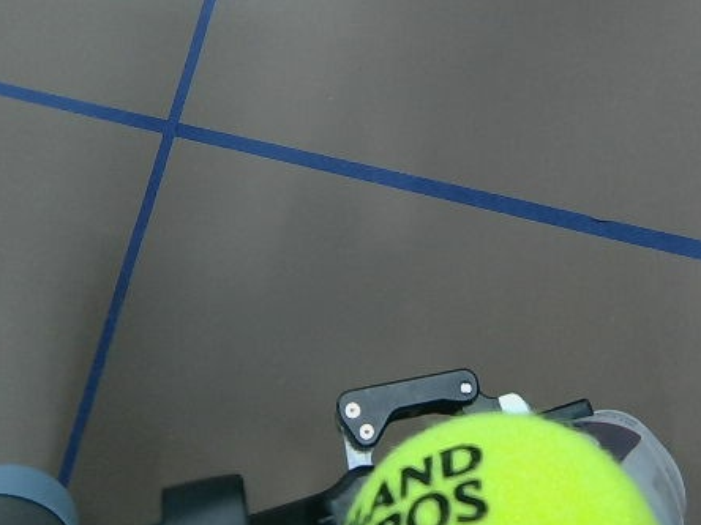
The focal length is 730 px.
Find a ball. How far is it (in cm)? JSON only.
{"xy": [480, 483], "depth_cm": 14.0}
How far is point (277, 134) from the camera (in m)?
0.484
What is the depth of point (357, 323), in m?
0.440
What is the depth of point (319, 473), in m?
0.430
